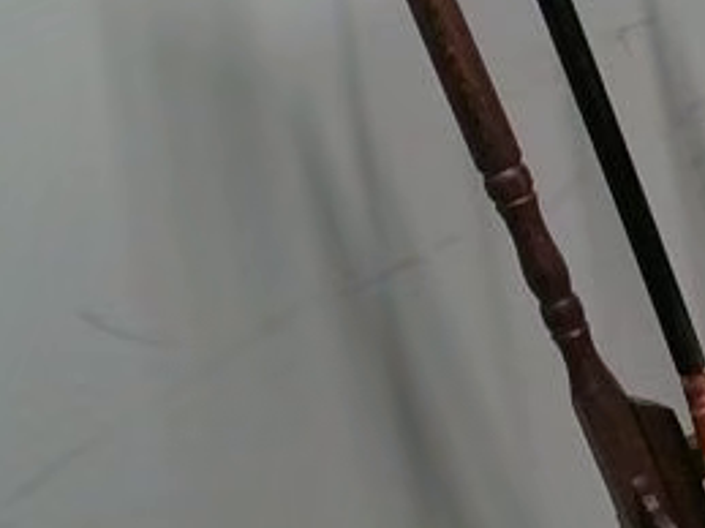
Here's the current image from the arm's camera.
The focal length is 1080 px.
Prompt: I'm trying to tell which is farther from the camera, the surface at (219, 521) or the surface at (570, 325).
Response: surface at (219, 521)

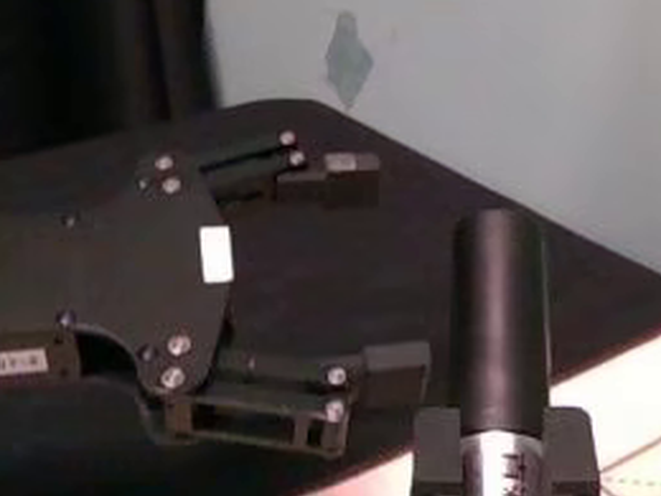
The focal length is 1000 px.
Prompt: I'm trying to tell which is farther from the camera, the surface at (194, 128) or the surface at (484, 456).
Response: surface at (194, 128)

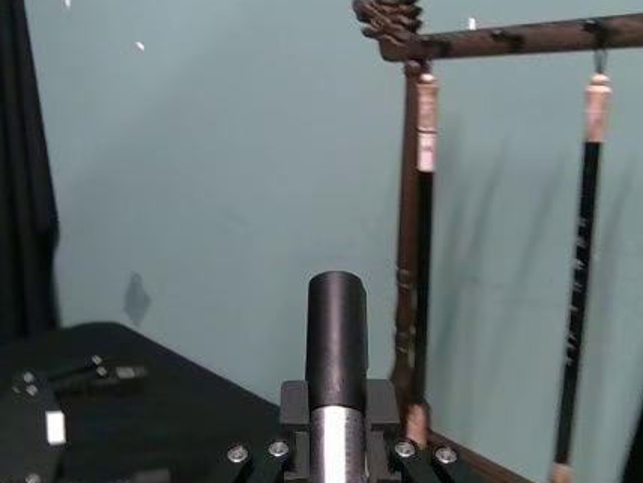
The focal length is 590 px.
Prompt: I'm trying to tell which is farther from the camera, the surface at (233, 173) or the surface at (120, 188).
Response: surface at (120, 188)

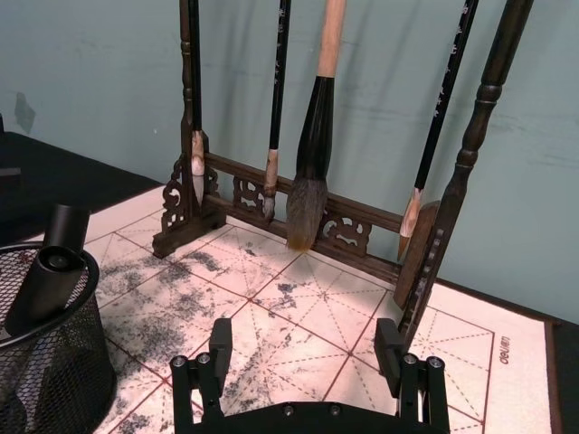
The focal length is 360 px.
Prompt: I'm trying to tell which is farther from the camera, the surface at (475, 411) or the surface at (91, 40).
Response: surface at (91, 40)

